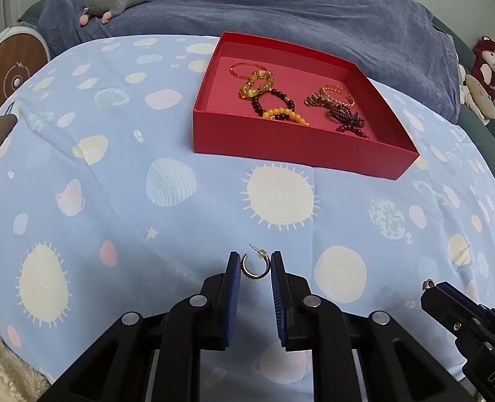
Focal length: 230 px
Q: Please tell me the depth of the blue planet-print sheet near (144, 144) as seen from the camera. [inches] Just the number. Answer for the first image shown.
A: 7.9
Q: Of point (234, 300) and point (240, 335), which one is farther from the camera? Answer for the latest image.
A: point (240, 335)
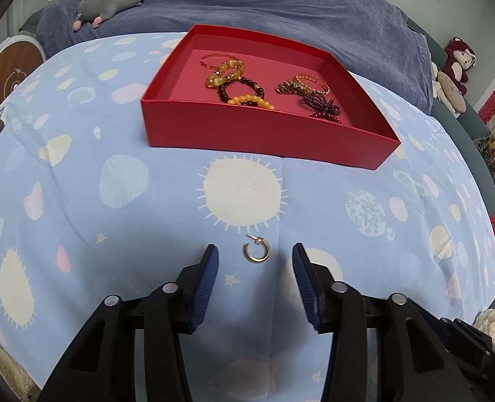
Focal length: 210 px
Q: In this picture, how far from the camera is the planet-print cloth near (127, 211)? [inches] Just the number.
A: 5.1
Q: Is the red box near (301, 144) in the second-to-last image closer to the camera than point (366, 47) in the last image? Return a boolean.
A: True
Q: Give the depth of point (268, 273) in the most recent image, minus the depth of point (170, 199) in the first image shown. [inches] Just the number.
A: -1.7
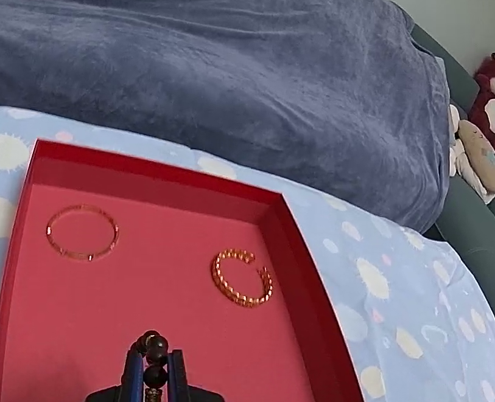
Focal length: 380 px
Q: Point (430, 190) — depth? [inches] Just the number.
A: 48.8
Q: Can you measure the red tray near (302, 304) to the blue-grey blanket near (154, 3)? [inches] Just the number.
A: 39.9
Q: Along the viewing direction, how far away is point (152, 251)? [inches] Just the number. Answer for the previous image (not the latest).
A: 4.8
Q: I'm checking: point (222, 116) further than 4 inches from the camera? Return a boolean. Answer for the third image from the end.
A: True
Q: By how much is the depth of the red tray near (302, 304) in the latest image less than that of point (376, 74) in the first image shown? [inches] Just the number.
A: 17.0
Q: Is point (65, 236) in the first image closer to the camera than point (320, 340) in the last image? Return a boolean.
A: True
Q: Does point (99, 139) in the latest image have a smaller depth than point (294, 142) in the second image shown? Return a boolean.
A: False
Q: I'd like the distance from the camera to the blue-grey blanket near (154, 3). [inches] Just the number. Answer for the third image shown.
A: 39.2
